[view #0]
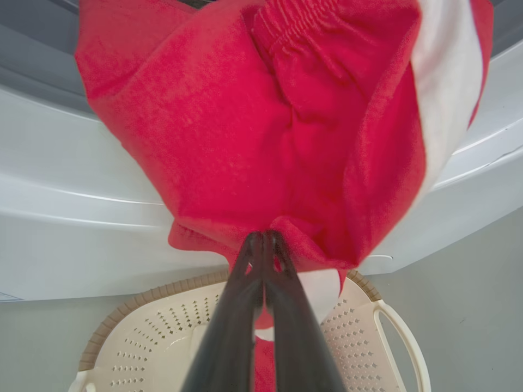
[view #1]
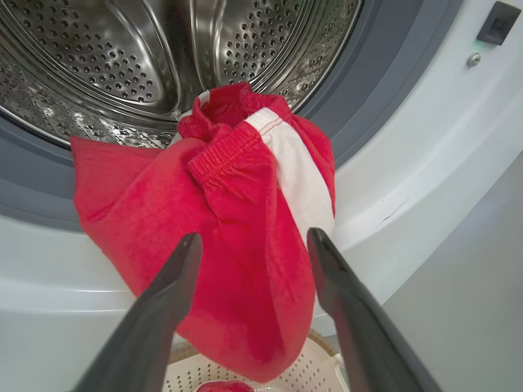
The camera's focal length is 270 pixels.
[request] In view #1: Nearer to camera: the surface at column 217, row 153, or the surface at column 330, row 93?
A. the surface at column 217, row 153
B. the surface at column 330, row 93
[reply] A. the surface at column 217, row 153
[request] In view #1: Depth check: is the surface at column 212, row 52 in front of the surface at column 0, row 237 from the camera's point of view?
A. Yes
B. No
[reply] B. No
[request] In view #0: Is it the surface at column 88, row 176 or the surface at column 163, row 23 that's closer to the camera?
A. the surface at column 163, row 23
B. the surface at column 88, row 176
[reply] A. the surface at column 163, row 23
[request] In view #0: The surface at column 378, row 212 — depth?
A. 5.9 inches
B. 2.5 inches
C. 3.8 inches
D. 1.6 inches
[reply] C. 3.8 inches
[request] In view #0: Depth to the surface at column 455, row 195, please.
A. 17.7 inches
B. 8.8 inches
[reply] B. 8.8 inches
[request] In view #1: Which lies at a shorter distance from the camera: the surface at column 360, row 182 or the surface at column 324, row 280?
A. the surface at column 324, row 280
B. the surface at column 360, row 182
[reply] A. the surface at column 324, row 280
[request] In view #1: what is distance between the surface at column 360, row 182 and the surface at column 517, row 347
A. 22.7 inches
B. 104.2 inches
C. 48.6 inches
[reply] A. 22.7 inches
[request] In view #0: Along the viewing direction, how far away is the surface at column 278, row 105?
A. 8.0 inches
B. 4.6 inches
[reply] B. 4.6 inches
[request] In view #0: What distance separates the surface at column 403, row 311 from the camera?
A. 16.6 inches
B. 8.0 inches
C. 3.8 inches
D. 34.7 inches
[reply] A. 16.6 inches
